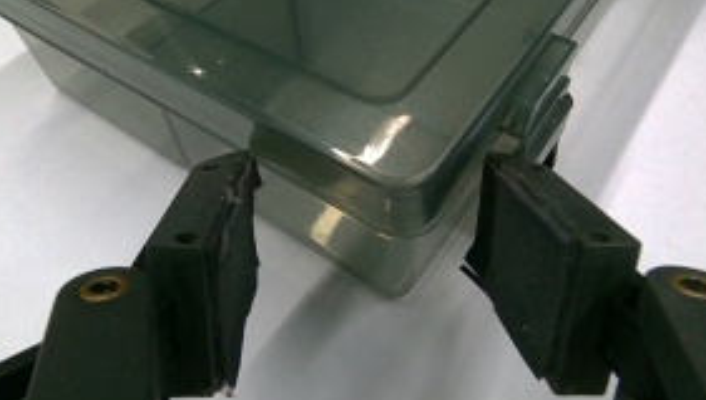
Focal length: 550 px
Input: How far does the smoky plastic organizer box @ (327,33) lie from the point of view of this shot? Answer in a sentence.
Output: The z-distance from the camera to the smoky plastic organizer box @ (327,33) is 97 millimetres.
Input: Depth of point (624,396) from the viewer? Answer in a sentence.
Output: Along the camera's viewing axis, point (624,396) is 69 millimetres out.
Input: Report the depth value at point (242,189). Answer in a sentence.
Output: In this image, the depth of point (242,189) is roughly 86 millimetres.
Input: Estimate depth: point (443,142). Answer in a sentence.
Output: The camera sees point (443,142) at a depth of 81 millimetres.
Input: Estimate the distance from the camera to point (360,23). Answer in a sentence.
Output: From the lens, point (360,23) is about 98 millimetres away.
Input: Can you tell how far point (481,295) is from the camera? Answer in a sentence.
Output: From the lens, point (481,295) is about 121 millimetres away.
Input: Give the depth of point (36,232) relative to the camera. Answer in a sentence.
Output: As far as I can tell, point (36,232) is 135 millimetres from the camera.
